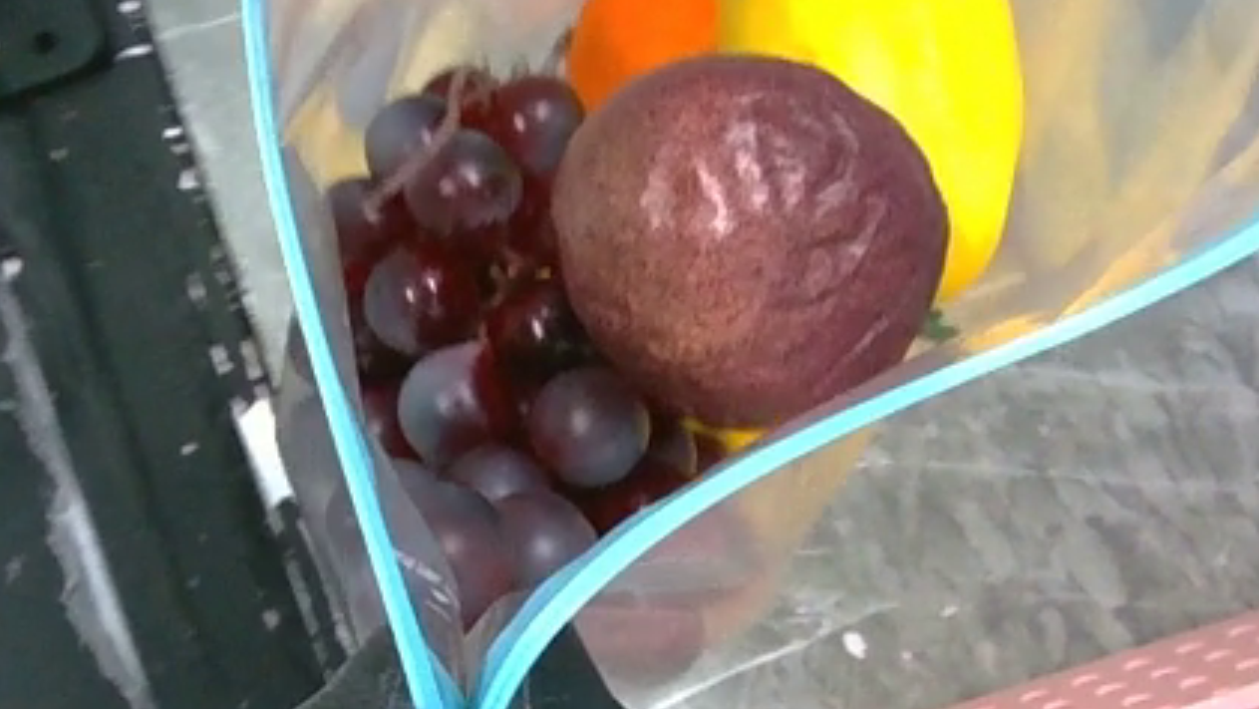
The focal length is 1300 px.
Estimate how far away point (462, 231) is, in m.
0.220
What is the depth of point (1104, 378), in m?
0.371
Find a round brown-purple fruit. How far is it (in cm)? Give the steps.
Position in the image: (752, 225)
Edge pixels: (579, 316), (916, 148)
Span in pixels = sqrt((916 - 579)**2 + (316 - 148)**2) = 377 px
Physical span ~ 5.5 cm
Depth = focal length * physical span / span in pixels = 1300 * 5.5 / 377 = 19.0 cm
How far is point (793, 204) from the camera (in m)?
0.180
